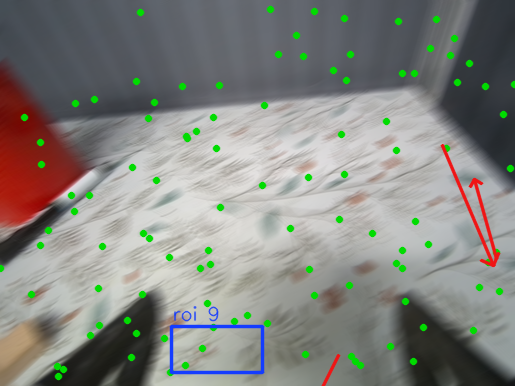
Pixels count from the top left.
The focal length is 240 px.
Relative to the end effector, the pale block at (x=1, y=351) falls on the left.
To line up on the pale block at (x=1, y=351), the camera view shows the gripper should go down.
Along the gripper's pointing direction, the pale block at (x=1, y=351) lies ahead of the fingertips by 4.0 centimeters.
